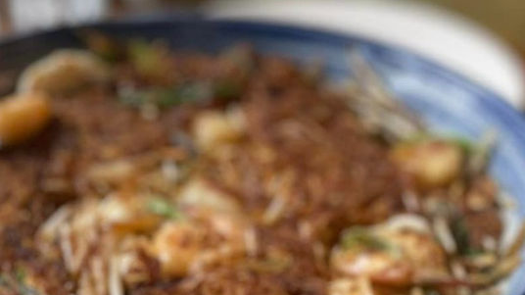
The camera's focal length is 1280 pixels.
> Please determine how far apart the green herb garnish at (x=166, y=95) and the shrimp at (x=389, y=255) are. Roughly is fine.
7 in
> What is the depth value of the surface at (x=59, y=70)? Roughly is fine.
25 in
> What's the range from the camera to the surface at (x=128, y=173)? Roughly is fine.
23 in
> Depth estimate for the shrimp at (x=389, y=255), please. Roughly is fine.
20 in
